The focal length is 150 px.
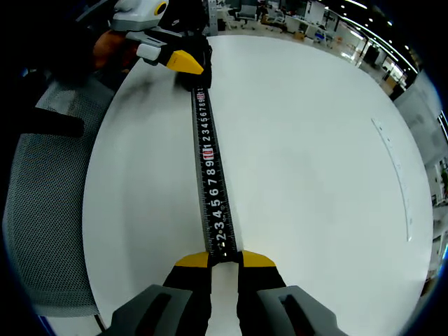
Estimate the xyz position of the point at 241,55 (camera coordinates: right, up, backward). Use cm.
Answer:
(3.6, 27.5, -24.5)

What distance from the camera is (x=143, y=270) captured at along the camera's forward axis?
11.8cm

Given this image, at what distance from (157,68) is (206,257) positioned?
0.366 metres

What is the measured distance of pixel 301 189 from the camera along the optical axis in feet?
0.478

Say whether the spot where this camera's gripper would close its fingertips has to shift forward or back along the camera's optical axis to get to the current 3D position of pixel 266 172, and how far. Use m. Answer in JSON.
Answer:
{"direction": "forward", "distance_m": 0.027}

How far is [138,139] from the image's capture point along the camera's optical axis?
17.0cm

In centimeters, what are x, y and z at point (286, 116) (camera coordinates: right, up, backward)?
(8.4, 8.4, -17.9)

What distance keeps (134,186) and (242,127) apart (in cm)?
14.6

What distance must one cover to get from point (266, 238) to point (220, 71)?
271 millimetres

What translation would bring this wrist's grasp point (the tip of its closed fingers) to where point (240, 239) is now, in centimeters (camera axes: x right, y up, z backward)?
(1.0, 0.5, -0.5)

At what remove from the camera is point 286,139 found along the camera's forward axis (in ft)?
0.547

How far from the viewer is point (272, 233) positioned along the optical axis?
0.132 m

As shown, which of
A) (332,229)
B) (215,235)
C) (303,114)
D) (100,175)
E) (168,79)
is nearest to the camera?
(215,235)

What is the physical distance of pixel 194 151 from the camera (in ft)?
0.529

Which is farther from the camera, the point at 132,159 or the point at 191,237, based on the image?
the point at 132,159

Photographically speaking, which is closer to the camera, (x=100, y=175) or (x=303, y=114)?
(x=100, y=175)

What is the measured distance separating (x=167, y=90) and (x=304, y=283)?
13.01 inches

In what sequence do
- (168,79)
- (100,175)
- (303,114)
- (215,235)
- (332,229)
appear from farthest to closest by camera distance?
(168,79) → (303,114) → (100,175) → (332,229) → (215,235)

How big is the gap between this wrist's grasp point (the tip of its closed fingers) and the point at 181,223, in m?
0.052

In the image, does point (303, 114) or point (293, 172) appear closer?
point (293, 172)

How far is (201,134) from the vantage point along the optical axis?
145 mm

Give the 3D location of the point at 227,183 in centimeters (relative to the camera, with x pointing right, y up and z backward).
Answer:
(0.1, -0.5, -14.9)

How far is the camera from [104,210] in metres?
0.138

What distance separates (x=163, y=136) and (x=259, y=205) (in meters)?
0.141

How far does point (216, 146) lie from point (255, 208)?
0.071 m

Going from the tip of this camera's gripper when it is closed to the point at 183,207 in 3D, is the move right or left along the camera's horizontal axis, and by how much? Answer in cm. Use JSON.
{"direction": "left", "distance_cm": 4.6}

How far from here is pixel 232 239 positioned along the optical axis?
0.360 ft
